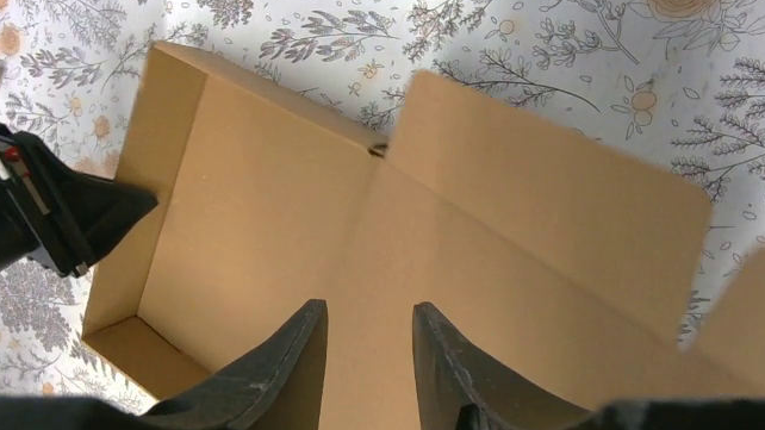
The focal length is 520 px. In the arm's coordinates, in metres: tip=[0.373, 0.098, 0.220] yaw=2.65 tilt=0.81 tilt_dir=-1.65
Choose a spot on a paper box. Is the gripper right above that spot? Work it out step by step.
Paper box: pixel (260, 175)
Spot straight below the gripper: (498, 228)
Gap right in the picture ≈ -0.184 m
Gap up in the picture ≈ 0.035 m
Picture right, in the arm's axes = (cos(yaw), sin(yaw)) = (cos(2.65), sin(2.65)) = (-0.882, 0.472)
Picture up, in the arm's axes = (-sin(yaw), cos(yaw)) = (-0.472, -0.882)
Move = gap right × picture right + gap up × picture up = -0.184 × (-0.882, 0.472) + 0.035 × (-0.472, -0.882) = (0.146, -0.118) m
Target = tip + move = (0.373, 0.098) + (0.146, -0.118) = (0.519, -0.020) m
Length of the move = √(0.146² + (-0.118)²) = 0.188 m
Lined up (within 0.02 m)? 0.188 ≥ 0.02, so no
